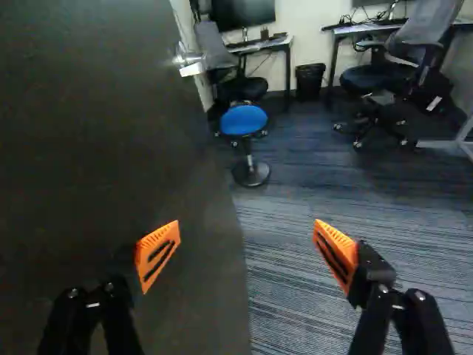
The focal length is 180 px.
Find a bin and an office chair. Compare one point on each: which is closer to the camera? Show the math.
Bin: pixel (309, 78), depth ~ 226.5 cm
Office chair: pixel (370, 78), depth ~ 133.5 cm
Compare the depths: 133.5 < 226.5
Closer: office chair
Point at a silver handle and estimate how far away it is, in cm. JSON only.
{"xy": [191, 63], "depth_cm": 33.0}
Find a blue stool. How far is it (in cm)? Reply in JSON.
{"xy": [244, 119], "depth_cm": 113.7}
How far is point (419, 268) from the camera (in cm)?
87.2
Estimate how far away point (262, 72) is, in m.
2.606
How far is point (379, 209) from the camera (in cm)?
113.8
